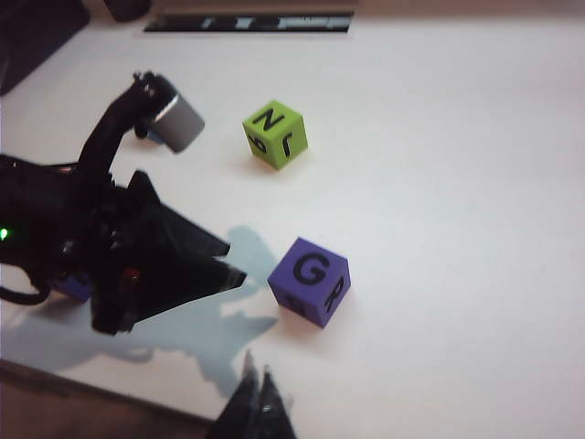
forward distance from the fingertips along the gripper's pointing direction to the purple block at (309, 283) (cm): 20.4
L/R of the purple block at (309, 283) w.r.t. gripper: right
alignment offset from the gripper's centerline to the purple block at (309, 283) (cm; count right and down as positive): 1.4, 14.4
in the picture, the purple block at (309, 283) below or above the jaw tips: above
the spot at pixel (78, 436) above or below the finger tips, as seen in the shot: below
